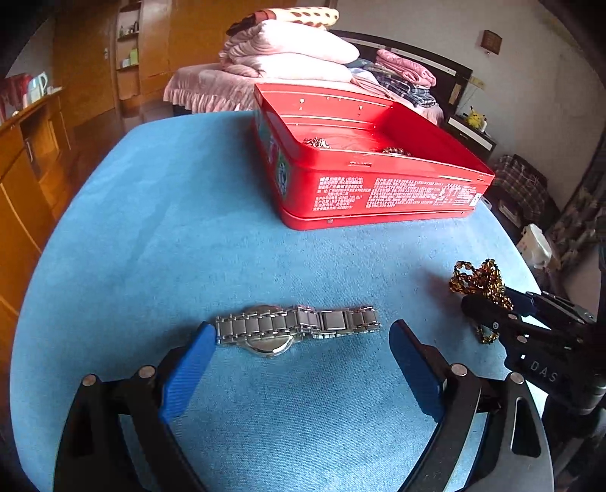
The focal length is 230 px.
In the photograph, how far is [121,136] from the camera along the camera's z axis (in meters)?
1.63

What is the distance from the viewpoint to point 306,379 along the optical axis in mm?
111

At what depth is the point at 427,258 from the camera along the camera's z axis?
179mm

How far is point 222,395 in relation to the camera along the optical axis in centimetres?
9.8

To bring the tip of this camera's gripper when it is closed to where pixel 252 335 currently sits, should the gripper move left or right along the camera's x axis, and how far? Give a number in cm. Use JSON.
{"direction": "left", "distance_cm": 2.6}

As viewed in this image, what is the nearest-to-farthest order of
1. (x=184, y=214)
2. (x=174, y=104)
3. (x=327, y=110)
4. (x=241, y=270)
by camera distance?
1. (x=241, y=270)
2. (x=184, y=214)
3. (x=327, y=110)
4. (x=174, y=104)

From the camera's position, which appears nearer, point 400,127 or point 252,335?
point 252,335

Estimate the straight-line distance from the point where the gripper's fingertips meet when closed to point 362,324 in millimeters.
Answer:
36

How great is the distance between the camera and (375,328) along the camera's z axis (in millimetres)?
132

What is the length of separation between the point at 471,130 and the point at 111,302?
2.29 m

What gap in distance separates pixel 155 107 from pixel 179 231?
321.1cm

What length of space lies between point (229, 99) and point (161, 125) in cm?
81.3

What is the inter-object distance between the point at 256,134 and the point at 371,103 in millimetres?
208

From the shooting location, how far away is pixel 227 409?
0.09 meters

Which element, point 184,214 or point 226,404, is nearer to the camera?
point 226,404

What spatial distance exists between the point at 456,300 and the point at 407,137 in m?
0.29

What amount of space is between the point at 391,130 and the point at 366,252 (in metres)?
0.30

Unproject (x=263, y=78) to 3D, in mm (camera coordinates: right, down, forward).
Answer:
(-171, -786, 788)

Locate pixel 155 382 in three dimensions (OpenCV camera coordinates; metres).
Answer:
(-0.052, 0.044, 0.061)

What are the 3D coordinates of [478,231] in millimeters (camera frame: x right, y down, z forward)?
(217, -33, 226)

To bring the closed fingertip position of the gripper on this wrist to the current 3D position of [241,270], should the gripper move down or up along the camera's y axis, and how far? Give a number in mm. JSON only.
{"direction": "up", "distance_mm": 26}

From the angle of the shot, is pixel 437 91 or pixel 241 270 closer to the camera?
pixel 241 270

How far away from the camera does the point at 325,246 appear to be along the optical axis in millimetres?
170

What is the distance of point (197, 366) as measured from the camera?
0.09m

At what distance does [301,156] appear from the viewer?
131 mm

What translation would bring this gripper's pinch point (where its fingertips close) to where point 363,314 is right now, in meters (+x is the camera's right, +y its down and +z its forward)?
(0.037, 0.000, 0.004)

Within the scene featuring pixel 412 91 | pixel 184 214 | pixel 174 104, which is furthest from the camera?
pixel 174 104
